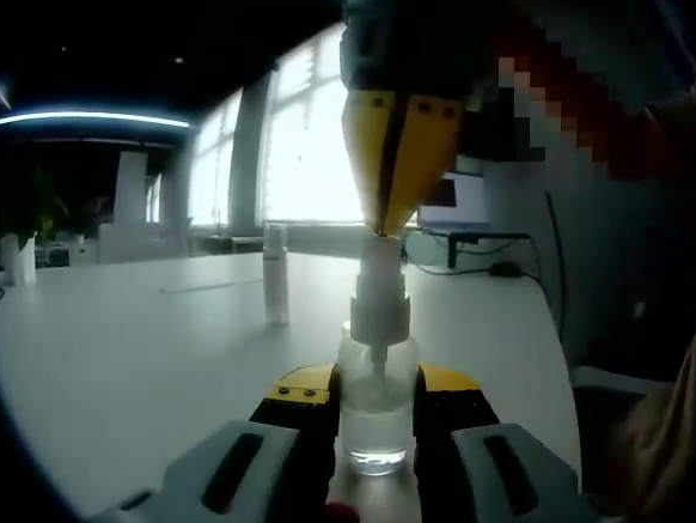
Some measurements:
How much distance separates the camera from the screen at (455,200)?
34.6in

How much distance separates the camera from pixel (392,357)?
3.5in

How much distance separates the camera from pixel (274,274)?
12.2in

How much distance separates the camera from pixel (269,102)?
89.6in

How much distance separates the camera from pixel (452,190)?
34.4in

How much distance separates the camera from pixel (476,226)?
36.1in

